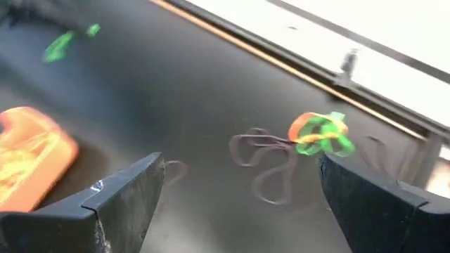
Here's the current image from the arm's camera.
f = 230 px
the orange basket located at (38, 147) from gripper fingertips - 370mm
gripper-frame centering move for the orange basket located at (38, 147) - left: 290mm; down: 95mm
